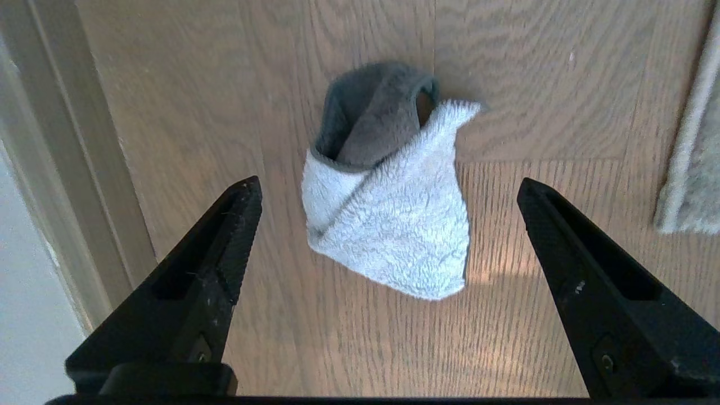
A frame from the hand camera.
From where the picture was taken, the surface at (185, 39) is about two hundred forty-two millimetres away.
The estimated distance from the surface at (437, 196) to the surface at (24, 99) is two hundred fifty-seven millimetres.
The depth of the surface at (437, 196) is two hundred thirty-six millimetres.
The direct distance between the surface at (484, 54) and the surface at (248, 81) works out to one hundred fifty-four millimetres.
The surface at (399, 207) has a depth from the camera of two hundred twenty-four millimetres.
The z-distance from the camera to the surface at (484, 54) is two hundred twenty-six millimetres.
